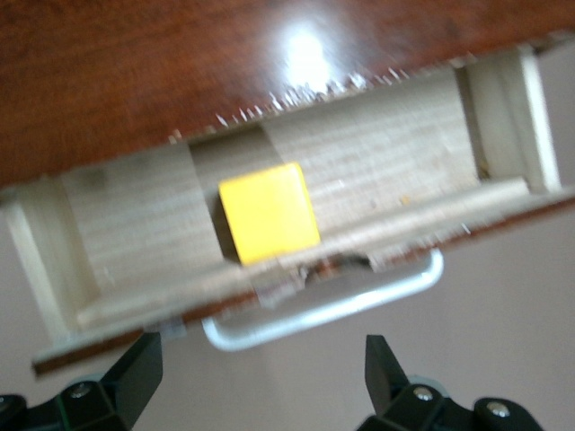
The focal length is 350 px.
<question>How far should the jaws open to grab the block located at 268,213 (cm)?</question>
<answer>5.1</answer>
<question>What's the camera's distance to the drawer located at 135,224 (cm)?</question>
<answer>24.1</answer>
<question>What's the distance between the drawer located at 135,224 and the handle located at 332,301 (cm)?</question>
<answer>14.7</answer>
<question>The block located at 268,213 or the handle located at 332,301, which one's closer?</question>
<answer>block</answer>
